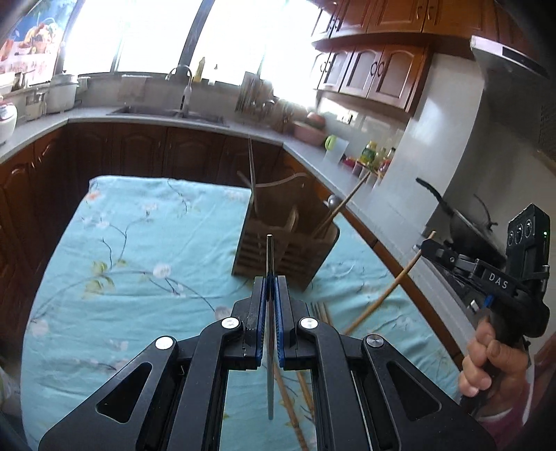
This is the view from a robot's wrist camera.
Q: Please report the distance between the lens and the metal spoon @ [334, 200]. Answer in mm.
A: 369 millimeters.
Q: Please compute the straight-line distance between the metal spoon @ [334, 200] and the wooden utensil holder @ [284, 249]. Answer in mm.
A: 130 millimeters.
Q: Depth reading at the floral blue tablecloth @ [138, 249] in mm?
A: 330 millimeters.
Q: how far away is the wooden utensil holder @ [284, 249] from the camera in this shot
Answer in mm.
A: 333 millimeters.
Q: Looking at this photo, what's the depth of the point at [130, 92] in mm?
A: 1155 millimeters.
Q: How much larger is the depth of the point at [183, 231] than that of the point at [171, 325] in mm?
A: 163 millimeters.
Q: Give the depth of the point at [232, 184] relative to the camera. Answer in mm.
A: 1377 millimeters.
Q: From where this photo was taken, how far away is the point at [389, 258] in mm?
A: 570 millimeters.
